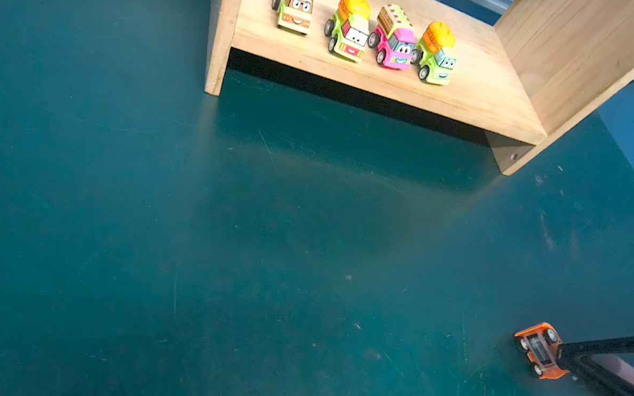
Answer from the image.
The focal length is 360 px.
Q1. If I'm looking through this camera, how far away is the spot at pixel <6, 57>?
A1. roughly 10.5 inches

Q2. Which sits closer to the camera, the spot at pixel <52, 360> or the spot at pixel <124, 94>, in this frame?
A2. the spot at pixel <52, 360>

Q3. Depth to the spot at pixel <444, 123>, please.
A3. roughly 19.4 inches

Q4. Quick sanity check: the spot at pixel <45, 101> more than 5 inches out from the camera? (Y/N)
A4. Y

